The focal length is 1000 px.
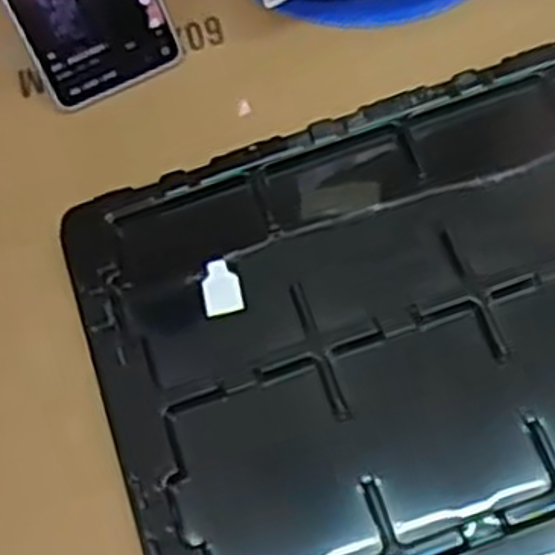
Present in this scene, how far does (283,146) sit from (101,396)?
0.157 m

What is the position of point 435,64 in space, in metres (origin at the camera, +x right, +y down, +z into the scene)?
(0.088, -0.118, 0.547)

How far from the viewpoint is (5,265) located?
1.737 ft

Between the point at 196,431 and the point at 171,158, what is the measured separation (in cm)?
15.0

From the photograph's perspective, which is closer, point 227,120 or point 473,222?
point 473,222

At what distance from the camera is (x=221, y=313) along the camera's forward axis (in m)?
0.502

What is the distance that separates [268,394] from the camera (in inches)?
19.01

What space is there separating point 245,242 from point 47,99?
0.156 m

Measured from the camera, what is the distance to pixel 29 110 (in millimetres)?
573

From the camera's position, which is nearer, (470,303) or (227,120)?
(470,303)

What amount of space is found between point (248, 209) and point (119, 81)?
0.389 ft

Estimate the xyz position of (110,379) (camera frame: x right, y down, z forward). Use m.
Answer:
(-0.082, 0.050, 0.497)

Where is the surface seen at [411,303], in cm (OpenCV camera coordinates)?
(6.6, 1.3, 49.0)

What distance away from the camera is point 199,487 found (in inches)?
18.49

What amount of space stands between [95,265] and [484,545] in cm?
23.3

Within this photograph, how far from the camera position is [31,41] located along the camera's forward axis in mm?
534

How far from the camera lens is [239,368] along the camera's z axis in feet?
1.602

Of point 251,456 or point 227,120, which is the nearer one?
point 251,456

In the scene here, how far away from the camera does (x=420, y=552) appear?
0.448 meters

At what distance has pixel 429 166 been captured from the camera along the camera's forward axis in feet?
1.672

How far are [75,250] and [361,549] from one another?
207 mm
